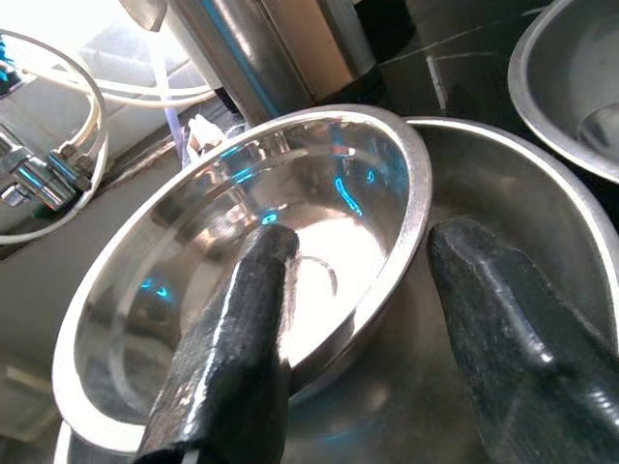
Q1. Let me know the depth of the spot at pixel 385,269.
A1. Around 4 inches.

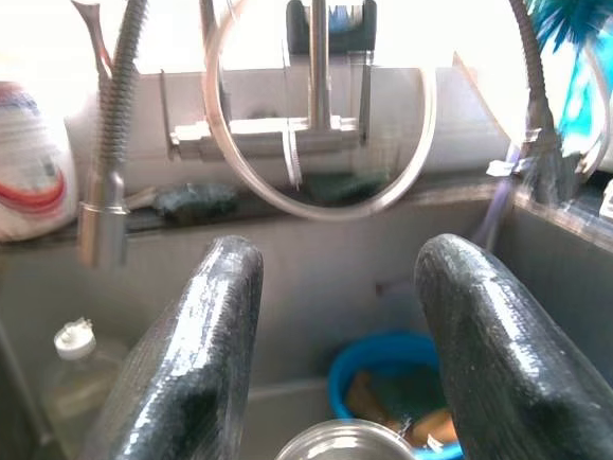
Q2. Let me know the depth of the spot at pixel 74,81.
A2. Around 15 inches.

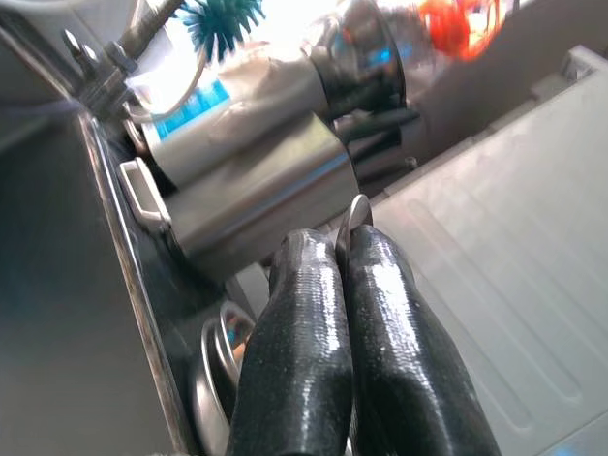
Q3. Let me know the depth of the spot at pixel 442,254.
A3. Around 26 inches.

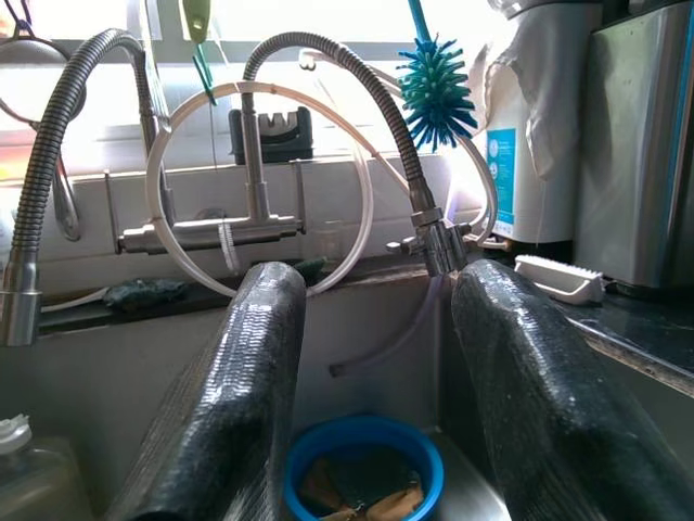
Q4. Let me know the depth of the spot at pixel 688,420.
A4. Around 10 inches.

